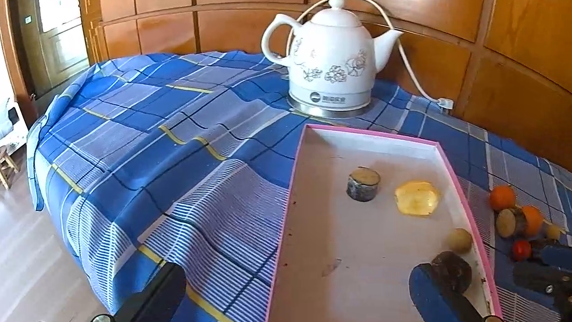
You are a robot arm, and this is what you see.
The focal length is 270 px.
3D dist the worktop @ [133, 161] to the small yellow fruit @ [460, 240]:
41 centimetres
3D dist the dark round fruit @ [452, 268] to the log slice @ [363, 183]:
12 centimetres
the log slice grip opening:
3 centimetres
